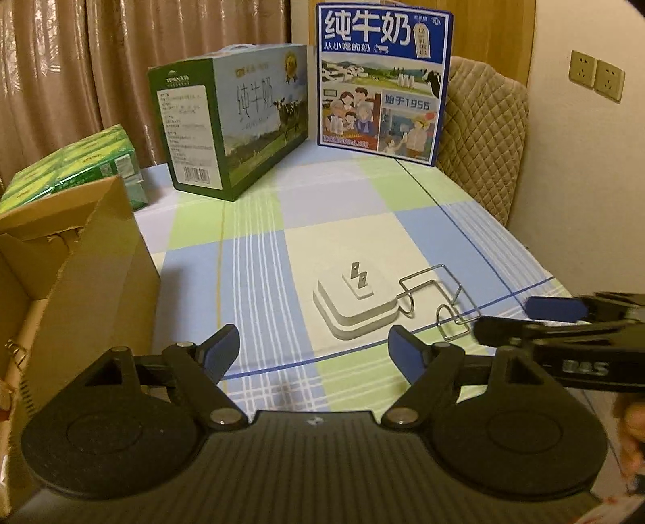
Going by the image alone, is the white plug on the right or the left of the cardboard box at pixel (231, 110)?
right
Compared with 10 centimeters, is the white plug narrower? Write 1 for yes and 0 for no.
1
Toward the white plug, does the cardboard box at pixel (231, 110) need to move up or down in the image?
down
